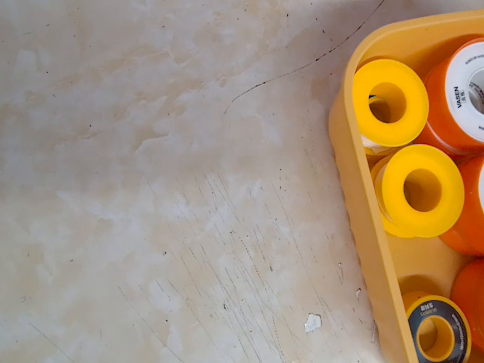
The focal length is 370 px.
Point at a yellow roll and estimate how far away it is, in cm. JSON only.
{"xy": [390, 100], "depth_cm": 25.8}
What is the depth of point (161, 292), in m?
0.251
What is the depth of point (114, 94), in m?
0.266
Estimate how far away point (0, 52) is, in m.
0.259
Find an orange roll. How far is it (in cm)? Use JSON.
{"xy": [482, 91], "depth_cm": 25.9}
